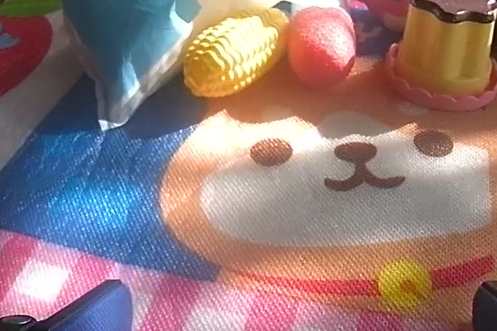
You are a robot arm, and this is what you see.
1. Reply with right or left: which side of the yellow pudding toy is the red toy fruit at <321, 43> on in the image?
left
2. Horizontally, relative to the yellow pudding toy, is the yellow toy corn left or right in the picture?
left
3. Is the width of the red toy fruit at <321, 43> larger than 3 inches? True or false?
false
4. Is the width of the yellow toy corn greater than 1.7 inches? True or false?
false
